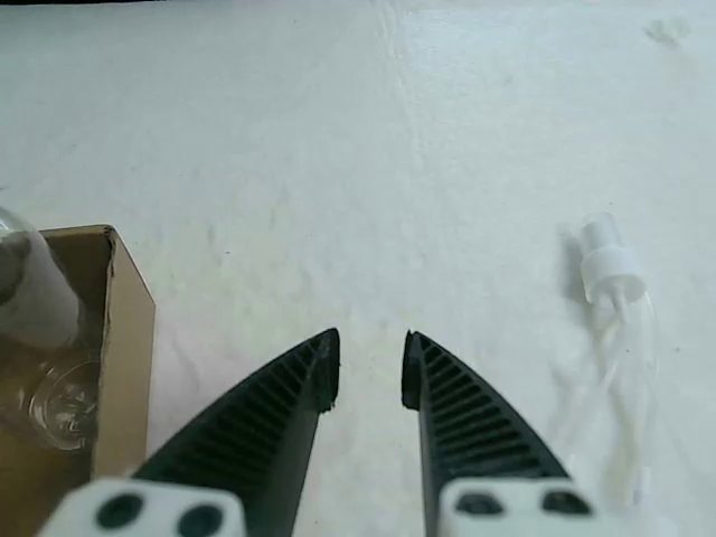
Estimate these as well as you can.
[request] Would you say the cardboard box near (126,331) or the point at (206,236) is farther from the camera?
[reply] The point at (206,236).
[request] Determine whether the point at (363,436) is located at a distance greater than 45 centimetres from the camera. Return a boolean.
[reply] False
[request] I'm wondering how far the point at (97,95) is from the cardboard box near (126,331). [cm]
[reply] Around 18.8 centimetres.
